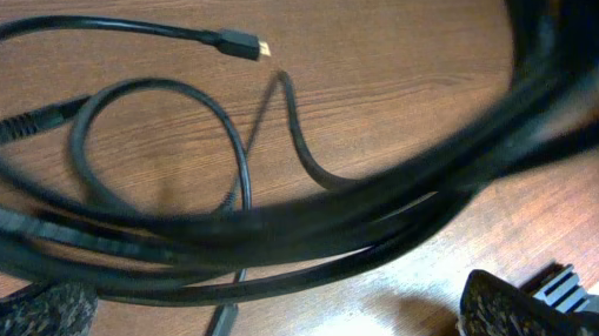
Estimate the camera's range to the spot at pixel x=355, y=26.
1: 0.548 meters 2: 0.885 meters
1

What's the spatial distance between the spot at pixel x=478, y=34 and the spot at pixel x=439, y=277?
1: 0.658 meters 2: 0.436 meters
2

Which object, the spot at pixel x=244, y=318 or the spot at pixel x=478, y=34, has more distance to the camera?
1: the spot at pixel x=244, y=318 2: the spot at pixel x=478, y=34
2

